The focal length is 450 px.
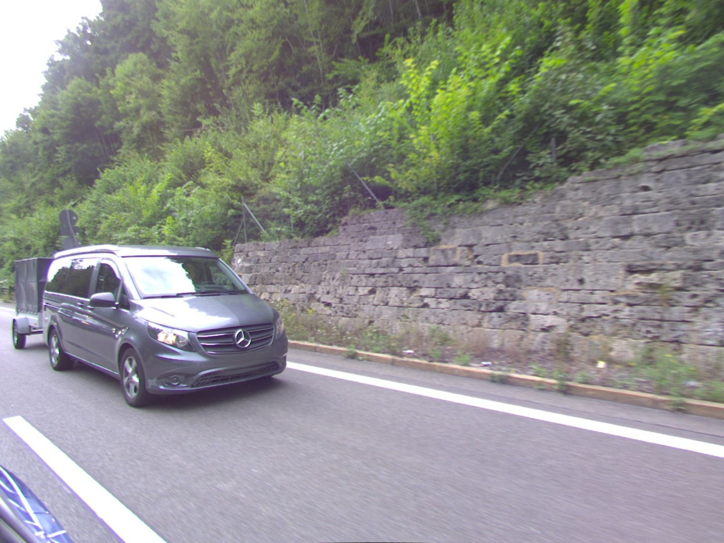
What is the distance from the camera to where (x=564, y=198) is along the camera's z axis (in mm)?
6880

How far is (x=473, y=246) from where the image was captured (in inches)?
310

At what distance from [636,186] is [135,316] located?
7.33 meters

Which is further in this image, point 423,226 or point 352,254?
point 352,254

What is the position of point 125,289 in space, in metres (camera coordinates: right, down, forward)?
(-4.32, 0.32, 8.44)

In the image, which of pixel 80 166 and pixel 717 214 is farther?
pixel 80 166

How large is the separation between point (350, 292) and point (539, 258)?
13.2ft

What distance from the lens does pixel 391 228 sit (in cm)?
922

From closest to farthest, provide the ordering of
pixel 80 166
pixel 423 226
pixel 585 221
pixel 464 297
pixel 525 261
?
pixel 585 221 < pixel 525 261 < pixel 464 297 < pixel 423 226 < pixel 80 166

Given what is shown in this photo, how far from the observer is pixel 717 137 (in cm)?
592

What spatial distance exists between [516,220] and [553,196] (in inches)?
26.2

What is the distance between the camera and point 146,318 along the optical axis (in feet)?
21.7

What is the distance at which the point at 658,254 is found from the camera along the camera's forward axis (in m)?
5.83

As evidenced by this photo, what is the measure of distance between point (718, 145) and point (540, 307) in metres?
3.02

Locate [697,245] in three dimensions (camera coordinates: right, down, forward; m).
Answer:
(4.27, -0.33, 5.58)

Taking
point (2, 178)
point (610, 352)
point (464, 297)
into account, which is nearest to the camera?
point (610, 352)

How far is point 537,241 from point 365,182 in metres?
4.90

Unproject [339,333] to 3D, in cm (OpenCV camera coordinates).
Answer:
(-44, 122, 923)

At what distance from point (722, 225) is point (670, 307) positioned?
1.15 meters

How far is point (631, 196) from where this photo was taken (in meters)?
6.22

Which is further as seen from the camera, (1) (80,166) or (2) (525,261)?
(1) (80,166)

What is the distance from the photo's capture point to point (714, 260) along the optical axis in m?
5.41

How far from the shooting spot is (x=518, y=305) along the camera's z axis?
6953 millimetres
